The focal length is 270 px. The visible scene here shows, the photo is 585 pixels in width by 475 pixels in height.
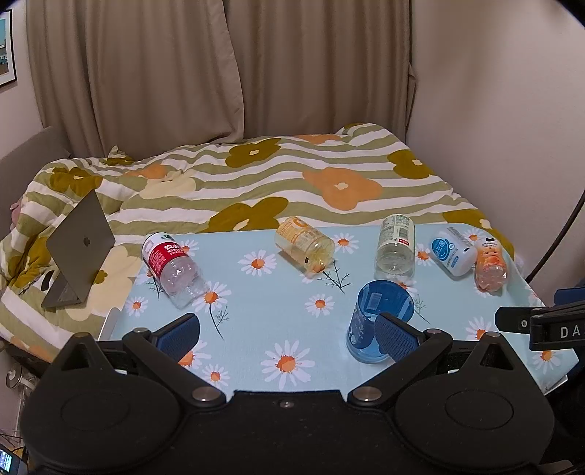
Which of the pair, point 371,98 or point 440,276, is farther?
point 371,98

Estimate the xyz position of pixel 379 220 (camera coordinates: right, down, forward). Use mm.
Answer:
(280, -100, 788)

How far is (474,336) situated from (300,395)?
0.377 metres

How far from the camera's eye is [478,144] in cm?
84.4

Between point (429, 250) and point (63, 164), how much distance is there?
4.692 ft

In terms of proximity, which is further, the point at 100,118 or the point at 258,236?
the point at 100,118

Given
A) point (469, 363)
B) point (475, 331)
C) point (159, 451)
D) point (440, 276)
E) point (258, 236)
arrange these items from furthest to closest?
point (258, 236), point (440, 276), point (475, 331), point (469, 363), point (159, 451)

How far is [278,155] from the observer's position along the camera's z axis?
42.39 inches

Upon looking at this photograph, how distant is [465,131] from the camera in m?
0.903

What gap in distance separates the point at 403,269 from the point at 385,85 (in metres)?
1.367

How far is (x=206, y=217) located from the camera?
883 millimetres

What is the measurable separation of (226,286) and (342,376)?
0.706ft

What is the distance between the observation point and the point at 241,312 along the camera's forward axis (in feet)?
1.221

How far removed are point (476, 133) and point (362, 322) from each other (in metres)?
1.065

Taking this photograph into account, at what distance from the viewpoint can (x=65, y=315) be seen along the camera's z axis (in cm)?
58.1

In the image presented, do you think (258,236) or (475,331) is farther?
(258,236)

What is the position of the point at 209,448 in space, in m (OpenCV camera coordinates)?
(-0.016, 0.039, 0.043)

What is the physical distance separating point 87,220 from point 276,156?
29.70 inches

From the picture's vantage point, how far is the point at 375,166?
3.495ft

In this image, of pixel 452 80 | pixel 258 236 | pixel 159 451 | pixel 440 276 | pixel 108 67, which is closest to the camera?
pixel 159 451

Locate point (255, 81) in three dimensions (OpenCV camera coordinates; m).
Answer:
(-0.164, -0.909, 1.227)

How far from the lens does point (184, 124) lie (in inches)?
50.97

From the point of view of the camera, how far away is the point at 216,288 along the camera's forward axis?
0.405 m
